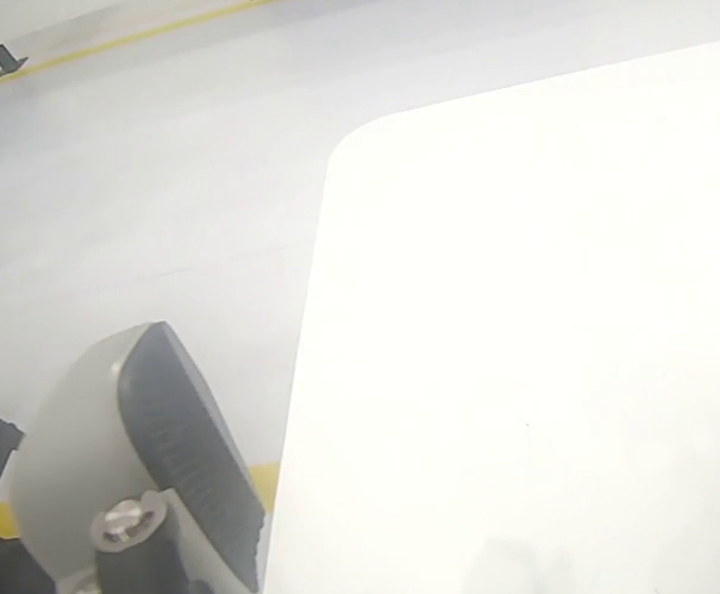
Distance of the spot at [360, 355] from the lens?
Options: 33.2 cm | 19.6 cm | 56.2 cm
33.2 cm
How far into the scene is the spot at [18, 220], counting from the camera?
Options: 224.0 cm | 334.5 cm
224.0 cm
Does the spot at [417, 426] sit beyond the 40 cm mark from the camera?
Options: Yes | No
No
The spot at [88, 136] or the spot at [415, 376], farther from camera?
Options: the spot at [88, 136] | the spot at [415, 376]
the spot at [88, 136]
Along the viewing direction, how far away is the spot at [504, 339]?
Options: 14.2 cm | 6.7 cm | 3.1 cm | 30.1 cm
30.1 cm
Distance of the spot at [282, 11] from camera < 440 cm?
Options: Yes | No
Yes
